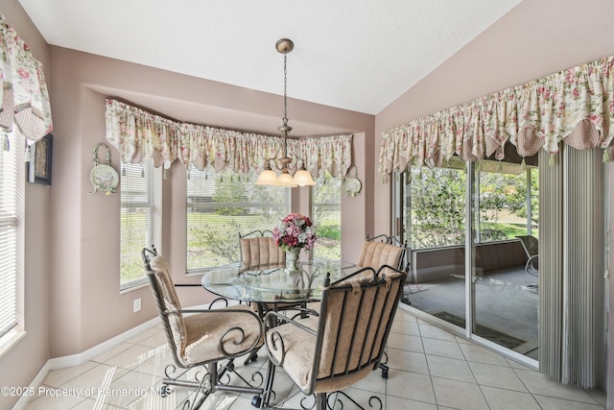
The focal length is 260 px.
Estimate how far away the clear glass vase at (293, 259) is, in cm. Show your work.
Endpoints: (292, 248), (292, 273)
True size ≈ 23.1 cm
Size in pixels = 273 − 248 = 25 px
Distance = focal length × true size ÷ size in pixels = 260 × 23.1 ÷ 25 = 240.2 cm
